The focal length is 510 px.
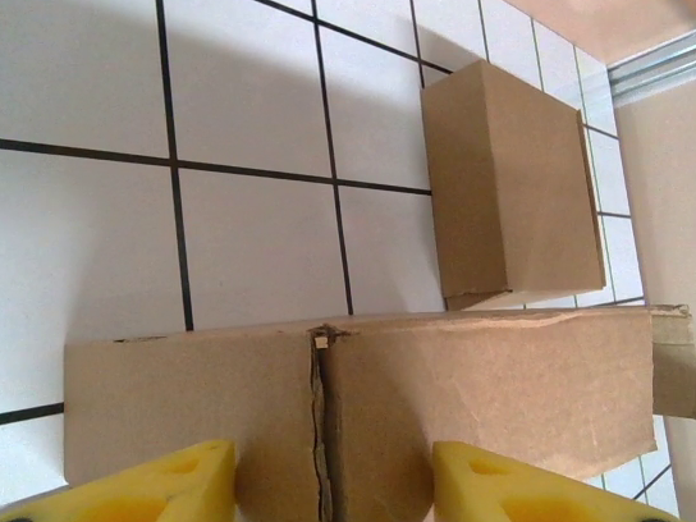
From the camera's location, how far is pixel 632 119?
676 millimetres

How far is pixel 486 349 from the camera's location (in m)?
0.113

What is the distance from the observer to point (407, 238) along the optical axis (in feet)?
1.105

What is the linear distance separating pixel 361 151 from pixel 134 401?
0.224m

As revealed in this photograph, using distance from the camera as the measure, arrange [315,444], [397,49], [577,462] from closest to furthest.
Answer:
1. [315,444]
2. [577,462]
3. [397,49]

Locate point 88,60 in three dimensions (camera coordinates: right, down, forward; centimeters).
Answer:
(-10.9, -8.5, 21.0)

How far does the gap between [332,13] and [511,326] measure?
26.6 centimetres

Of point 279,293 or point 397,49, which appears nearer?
point 279,293

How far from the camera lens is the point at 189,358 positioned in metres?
0.111

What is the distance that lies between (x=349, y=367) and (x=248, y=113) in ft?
0.688

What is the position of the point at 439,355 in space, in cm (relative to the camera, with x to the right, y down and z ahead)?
(1.8, 1.9, 10.1)

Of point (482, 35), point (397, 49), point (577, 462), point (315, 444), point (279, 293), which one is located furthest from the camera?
point (482, 35)

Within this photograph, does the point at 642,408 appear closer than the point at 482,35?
Yes

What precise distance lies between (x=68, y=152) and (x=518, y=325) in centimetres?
18.0

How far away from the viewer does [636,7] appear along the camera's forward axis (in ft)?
1.754

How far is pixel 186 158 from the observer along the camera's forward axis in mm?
234

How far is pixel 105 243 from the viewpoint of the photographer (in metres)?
0.203

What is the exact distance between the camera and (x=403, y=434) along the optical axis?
9.0 centimetres

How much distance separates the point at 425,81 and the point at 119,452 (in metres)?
0.326

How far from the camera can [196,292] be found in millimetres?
226

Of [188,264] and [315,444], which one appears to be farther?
[188,264]

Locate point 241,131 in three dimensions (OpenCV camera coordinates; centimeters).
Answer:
(-5.5, -6.6, 25.8)

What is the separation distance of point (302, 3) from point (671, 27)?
0.491 m
